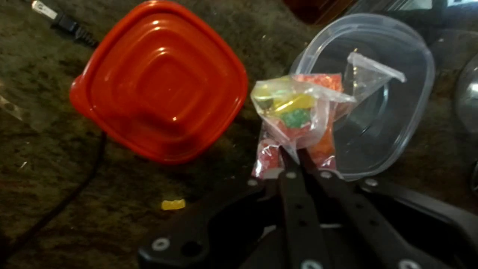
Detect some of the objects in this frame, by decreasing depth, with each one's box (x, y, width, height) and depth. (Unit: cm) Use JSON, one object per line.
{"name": "yellow gummy bear", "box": [161, 199, 25, 11], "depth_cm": 36.2}
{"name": "red plastic lid", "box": [70, 1, 177, 163], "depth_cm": 29.8}
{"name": "black power cord", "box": [32, 0, 67, 48], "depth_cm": 24.3}
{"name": "yellow gummy bear", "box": [273, 94, 42, 21], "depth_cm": 14.6}

